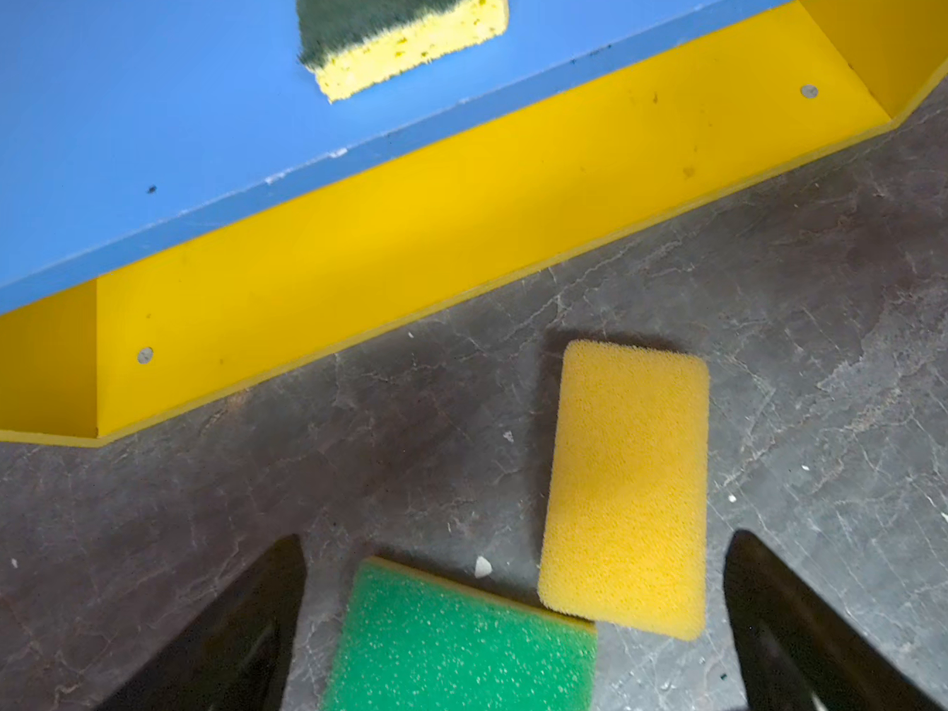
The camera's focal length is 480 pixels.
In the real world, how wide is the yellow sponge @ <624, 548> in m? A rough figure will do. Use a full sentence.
Width-wise, the yellow sponge @ <624, 548> comes in at 0.07m.
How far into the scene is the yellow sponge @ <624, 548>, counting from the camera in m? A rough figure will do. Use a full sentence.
The yellow sponge @ <624, 548> sits 0.21m from the camera.
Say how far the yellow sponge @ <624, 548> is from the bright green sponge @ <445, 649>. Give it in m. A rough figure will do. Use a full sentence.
The real-world distance between the yellow sponge @ <624, 548> and the bright green sponge @ <445, 649> is approximately 0.09m.
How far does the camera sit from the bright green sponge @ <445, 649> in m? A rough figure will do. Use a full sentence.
From the look of it, the bright green sponge @ <445, 649> is 0.21m from the camera.
